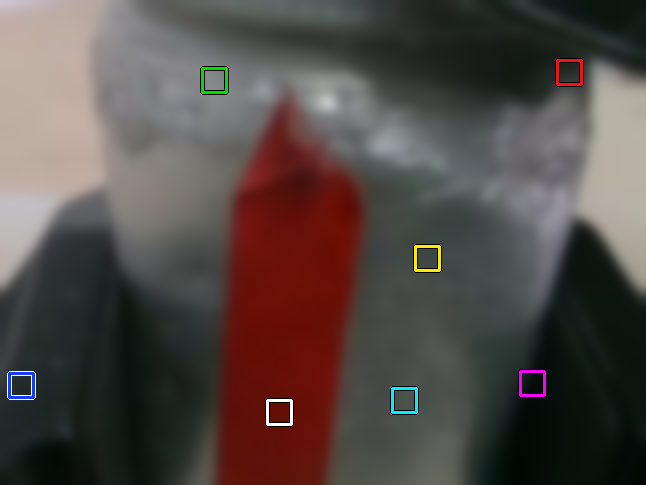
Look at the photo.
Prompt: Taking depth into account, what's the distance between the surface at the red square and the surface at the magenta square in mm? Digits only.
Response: 28

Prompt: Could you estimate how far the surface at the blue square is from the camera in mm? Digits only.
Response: 61

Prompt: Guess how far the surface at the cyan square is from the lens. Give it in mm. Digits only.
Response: 69

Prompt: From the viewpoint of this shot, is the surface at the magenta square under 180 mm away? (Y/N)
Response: Y

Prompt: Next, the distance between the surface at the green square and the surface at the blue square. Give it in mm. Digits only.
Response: 27

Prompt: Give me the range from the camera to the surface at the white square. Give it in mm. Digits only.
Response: 67

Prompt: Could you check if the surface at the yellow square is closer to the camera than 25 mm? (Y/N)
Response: N

